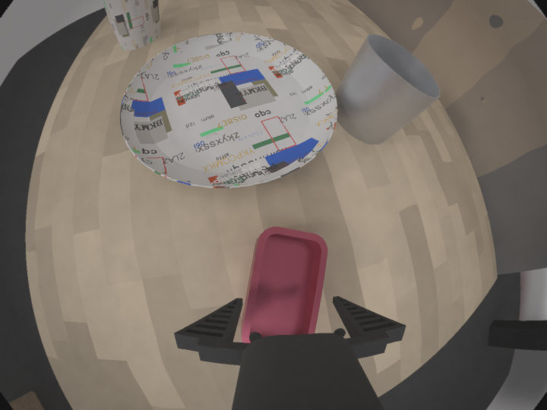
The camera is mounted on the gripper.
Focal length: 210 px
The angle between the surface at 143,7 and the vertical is 3 degrees.
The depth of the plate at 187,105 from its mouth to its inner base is 0.025 m.
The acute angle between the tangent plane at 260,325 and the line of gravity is 90 degrees.
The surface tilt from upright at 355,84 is 2 degrees.
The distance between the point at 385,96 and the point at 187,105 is 0.203 m.
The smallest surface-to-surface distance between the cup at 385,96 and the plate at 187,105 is 0.008 m.
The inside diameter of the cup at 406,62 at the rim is 0.095 m.
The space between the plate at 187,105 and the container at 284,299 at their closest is 0.035 m.
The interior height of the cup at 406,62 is 0.096 m.
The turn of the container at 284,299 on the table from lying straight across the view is 80 degrees.
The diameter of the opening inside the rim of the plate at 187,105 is 0.231 m.
